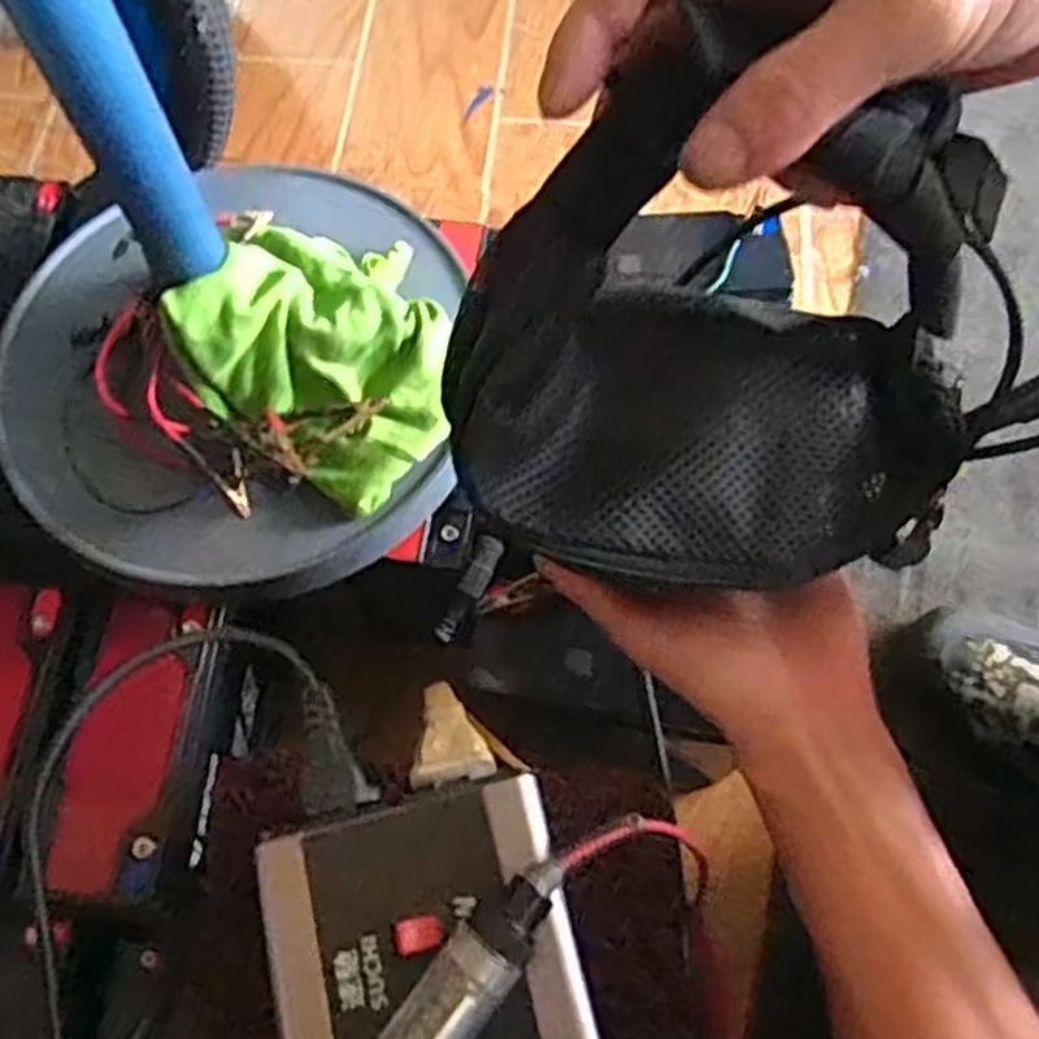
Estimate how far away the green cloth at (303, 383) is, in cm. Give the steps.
Opposite edges: (228, 227), (443, 442)
Physical size ~ 17.1 cm
Apparent size = sqrt((443 - 228)**2 + (442 - 227)**2) = 304 px
Focal length ~ 940 px
Distance from the camera = focal length * physical size / apparent size = 940 * 17.1 / 304 = 52.9 cm
